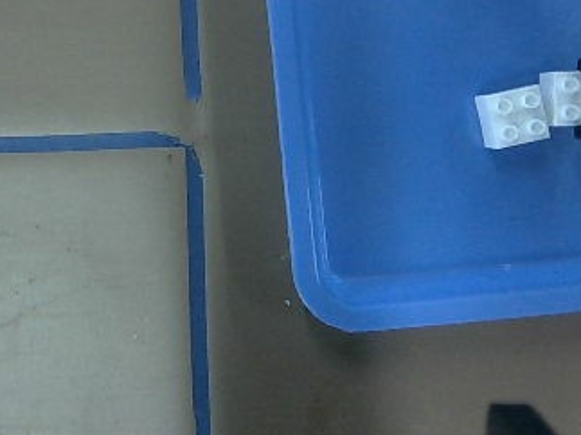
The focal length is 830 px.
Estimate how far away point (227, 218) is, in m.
0.51
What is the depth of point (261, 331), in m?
0.51
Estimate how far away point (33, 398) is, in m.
0.51
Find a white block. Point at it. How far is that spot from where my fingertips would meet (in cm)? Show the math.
Where the fingertips would meet: pixel (234, 415), depth ≈ 16.0 cm
White block: pixel (511, 114), depth ≈ 48.8 cm
Forward = object depth − fingertip depth = 48.8 − 16.0 = 32.8 cm
Right of the fingertips ≈ 18.7 cm
Down from the fingertips ≈ -5.9 cm
Straight-line distance = √(forward² + right² + down²) = √(32.8² + 18.7² + (-5.9)²) = 38.2 cm
